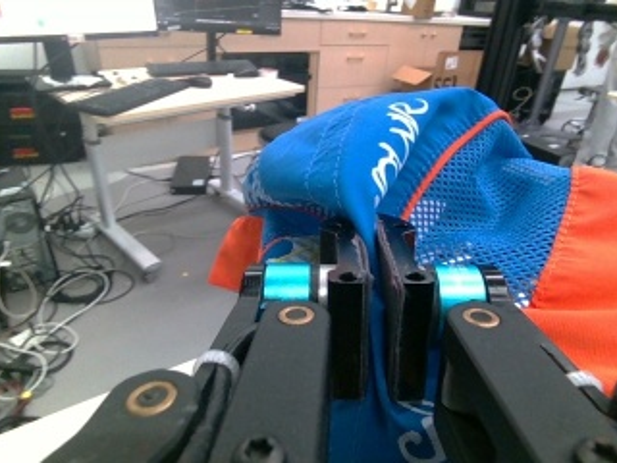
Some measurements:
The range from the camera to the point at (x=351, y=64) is 2.84 m.
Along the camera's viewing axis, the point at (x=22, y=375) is 1.16 m out.
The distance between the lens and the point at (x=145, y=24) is 1.42 m.
